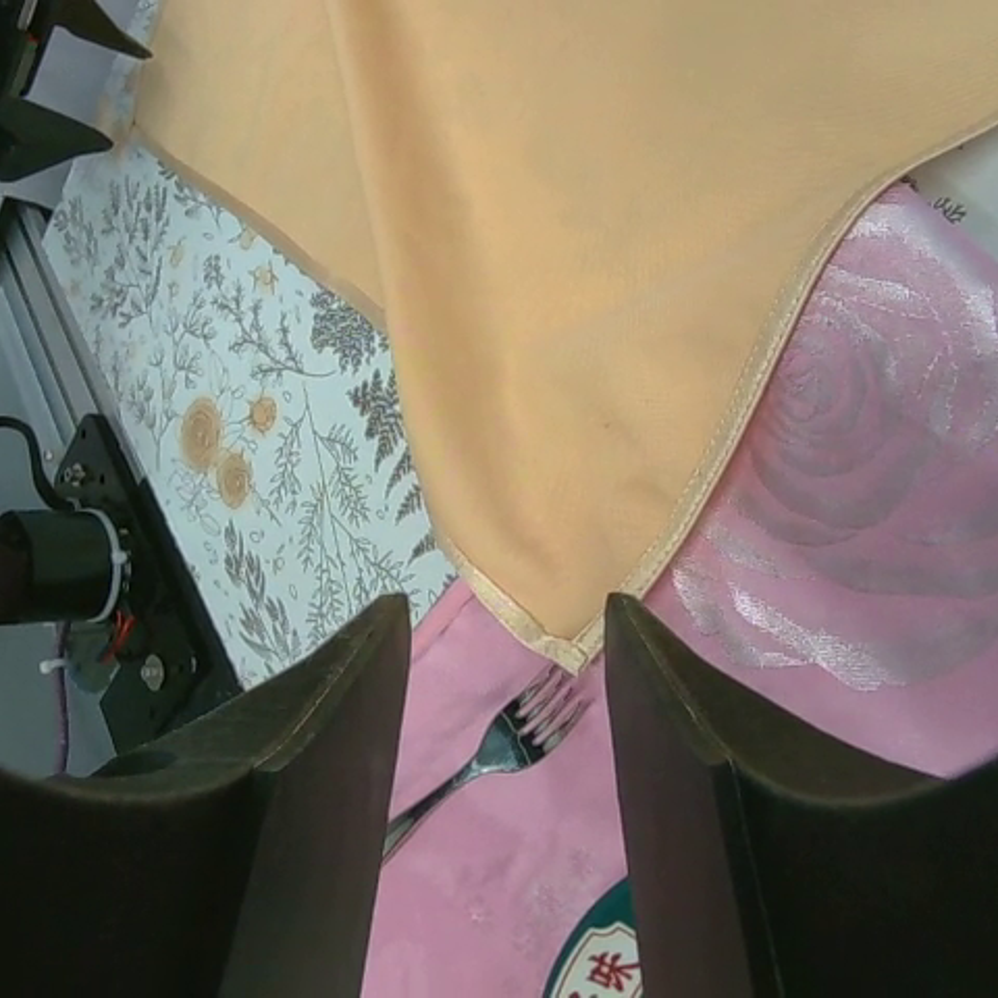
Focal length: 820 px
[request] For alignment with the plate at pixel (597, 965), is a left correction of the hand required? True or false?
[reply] False
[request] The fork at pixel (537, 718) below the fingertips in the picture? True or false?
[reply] True
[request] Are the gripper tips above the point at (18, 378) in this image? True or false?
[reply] False
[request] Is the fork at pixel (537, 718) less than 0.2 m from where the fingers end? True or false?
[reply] True
